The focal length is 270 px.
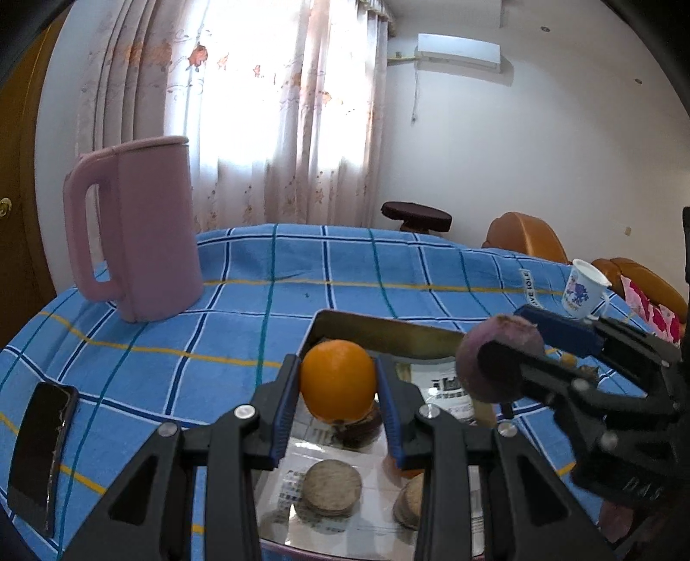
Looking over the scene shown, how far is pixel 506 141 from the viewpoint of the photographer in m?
1.75

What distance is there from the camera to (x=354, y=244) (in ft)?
1.32

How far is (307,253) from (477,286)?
0.29 metres

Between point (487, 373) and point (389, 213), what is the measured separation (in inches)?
81.63

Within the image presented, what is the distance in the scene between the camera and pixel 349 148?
1871mm

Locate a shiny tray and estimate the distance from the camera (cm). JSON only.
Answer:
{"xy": [388, 334], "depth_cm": 24.4}

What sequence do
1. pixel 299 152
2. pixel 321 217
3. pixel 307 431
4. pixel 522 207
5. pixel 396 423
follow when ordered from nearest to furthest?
pixel 396 423 < pixel 307 431 < pixel 299 152 < pixel 321 217 < pixel 522 207

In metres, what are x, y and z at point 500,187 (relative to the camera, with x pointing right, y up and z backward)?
(1.523, 1.005, -1.971)

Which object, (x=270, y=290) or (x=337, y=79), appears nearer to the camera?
(x=270, y=290)

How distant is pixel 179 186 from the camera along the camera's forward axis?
9.61 inches

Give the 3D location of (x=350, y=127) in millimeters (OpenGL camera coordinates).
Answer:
(106, 1318, -1780)

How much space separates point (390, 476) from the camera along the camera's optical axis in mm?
147

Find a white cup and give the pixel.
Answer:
(584, 291)

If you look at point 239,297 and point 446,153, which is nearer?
point 239,297

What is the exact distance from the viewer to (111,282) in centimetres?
22.1

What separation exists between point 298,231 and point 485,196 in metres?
2.37

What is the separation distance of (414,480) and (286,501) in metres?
0.08

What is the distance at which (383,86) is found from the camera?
1826 millimetres

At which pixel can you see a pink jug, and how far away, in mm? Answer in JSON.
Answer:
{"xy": [142, 233], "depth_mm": 225}

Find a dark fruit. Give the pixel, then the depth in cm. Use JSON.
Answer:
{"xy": [358, 429], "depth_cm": 16.6}

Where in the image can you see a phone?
[41, 453]

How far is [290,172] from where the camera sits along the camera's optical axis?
49.27 inches

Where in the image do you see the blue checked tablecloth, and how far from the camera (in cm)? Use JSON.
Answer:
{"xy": [241, 302], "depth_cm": 31.9}
